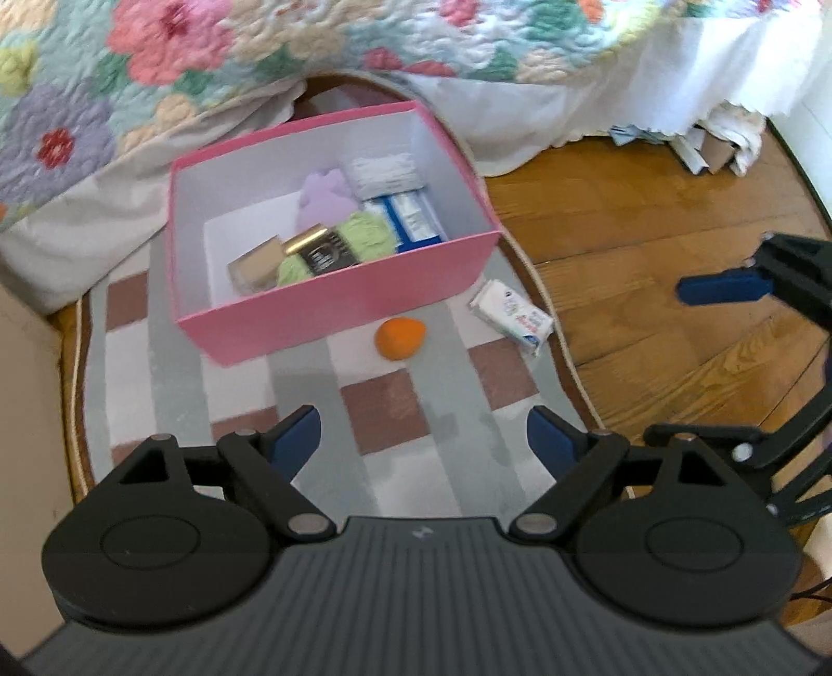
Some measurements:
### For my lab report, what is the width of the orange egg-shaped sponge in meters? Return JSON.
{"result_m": 0.046}

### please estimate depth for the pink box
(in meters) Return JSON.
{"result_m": 0.400}

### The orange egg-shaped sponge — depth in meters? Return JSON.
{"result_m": 0.349}

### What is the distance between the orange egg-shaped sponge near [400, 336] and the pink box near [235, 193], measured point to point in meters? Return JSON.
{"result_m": 0.261}

